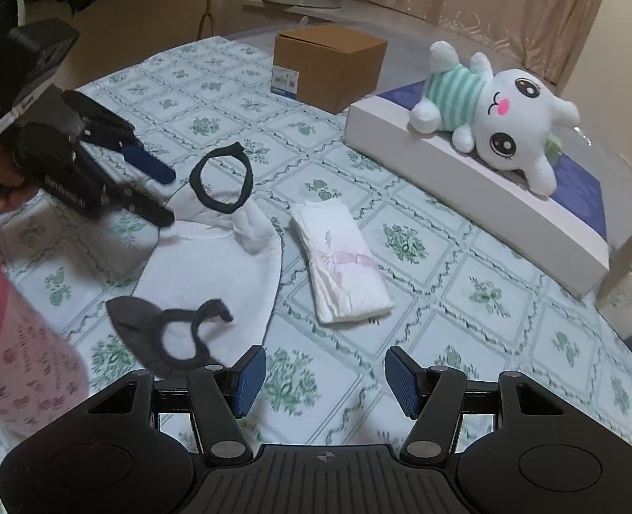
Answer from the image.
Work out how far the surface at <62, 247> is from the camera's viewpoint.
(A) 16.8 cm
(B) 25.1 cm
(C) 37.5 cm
B
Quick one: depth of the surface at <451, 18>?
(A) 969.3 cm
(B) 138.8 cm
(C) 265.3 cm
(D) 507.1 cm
B
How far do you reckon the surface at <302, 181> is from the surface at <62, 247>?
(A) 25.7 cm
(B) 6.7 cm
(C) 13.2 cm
A
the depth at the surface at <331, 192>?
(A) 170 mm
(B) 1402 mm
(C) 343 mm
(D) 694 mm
C
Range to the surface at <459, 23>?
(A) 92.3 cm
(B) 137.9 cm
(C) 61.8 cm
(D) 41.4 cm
B
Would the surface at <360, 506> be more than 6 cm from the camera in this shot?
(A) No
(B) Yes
A
